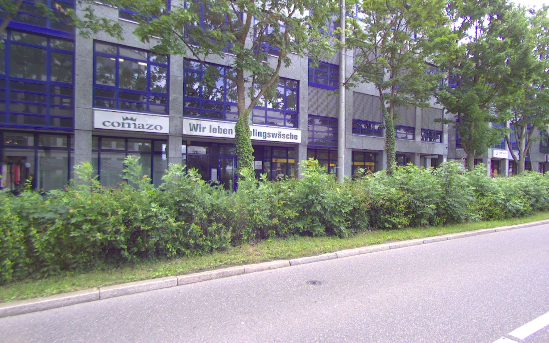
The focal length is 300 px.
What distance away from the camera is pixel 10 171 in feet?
42.8

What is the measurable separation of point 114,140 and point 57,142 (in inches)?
96.5

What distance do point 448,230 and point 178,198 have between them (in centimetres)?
691

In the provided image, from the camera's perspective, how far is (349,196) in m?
6.93

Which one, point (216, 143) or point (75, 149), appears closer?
point (75, 149)

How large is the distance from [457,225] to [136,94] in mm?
13338

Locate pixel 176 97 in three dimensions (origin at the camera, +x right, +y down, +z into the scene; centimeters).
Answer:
(-463, -338, 1440)

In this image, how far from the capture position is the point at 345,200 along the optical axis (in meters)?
6.94

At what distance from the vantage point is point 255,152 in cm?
1969

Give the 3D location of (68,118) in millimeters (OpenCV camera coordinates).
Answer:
(-8728, -2158, 12783)

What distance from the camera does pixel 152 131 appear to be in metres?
13.8

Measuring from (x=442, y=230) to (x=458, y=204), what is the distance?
140 centimetres

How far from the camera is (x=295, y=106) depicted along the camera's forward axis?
18.2 meters

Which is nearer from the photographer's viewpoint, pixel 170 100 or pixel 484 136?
pixel 170 100

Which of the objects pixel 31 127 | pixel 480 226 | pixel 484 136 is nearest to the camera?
pixel 480 226

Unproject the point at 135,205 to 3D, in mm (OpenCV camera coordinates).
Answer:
(-2092, 487, 4565)

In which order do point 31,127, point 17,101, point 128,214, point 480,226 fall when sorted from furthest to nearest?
point 31,127 → point 17,101 → point 480,226 → point 128,214

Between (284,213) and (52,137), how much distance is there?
13.9 m

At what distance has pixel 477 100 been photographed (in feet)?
69.2

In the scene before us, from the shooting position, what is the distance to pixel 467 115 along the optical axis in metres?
18.8

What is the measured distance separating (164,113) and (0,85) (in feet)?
19.7

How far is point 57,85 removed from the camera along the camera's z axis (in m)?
12.4

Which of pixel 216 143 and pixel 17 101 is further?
pixel 216 143
